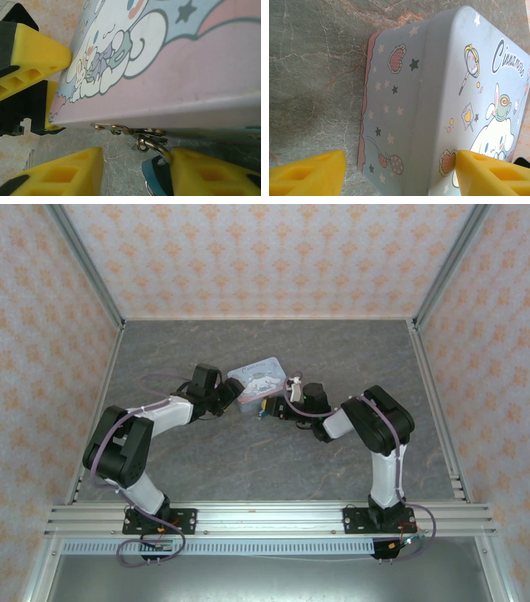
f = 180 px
Q1. Work out how far the gripper fingertips are from the tiny teal-blue padlock at column 155, row 177.
1) 63 mm 2) 34 mm 3) 18 mm
A1. 3

